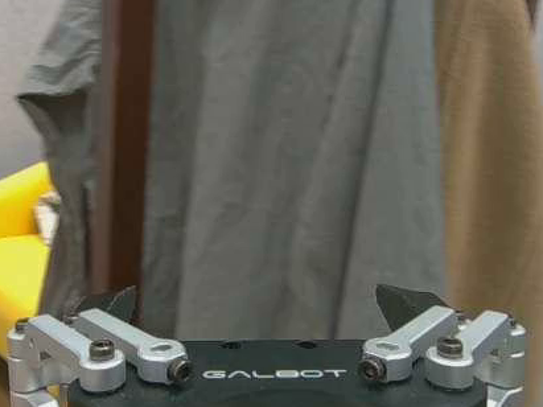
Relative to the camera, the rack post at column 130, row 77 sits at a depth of 44.1 cm.
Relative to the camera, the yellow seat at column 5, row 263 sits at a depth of 143.2 cm.
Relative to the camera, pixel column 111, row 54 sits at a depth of 43.1 cm.
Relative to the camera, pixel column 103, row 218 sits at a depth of 47.2 cm.
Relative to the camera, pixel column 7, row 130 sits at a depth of 177.4 cm.
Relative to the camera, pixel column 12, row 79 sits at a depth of 178.7 cm.
